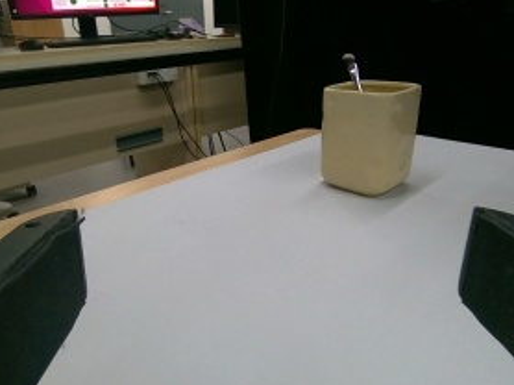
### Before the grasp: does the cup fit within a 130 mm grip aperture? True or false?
true

